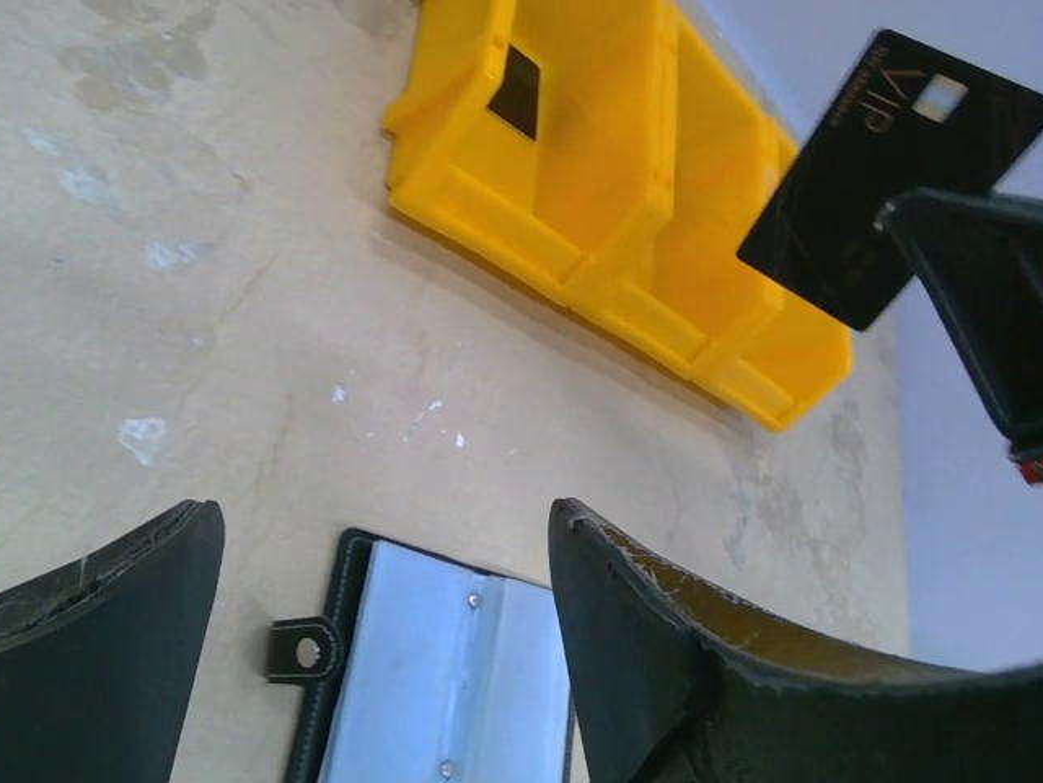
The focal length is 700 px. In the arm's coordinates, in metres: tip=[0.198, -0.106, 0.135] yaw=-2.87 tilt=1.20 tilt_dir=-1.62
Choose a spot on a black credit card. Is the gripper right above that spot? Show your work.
Black credit card: pixel (929, 123)
Where the gripper would land: (168, 540)
Gap right in the picture ~ 0.139 m
Gap up in the picture ~ 0.117 m
Picture right, in the arm's axes = (cos(yaw), sin(yaw)) = (cos(-2.87), sin(-2.87)) = (-0.963, -0.268)
Picture up, in the arm's axes = (-sin(yaw), cos(yaw)) = (0.268, -0.963)
Move = gap right * picture right + gap up * picture up = 0.139 * (-0.963, -0.268) + 0.117 * (0.268, -0.963) = (-0.103, -0.150) m
New position = tip + move = (0.198, -0.106) + (-0.103, -0.150) = (0.095, -0.256) m
Length of the move = sqrt((-0.103)**2 + (-0.150)**2) = 0.182 m
Lined up (within 0.02 m)? 0.182 >= 0.02, so no
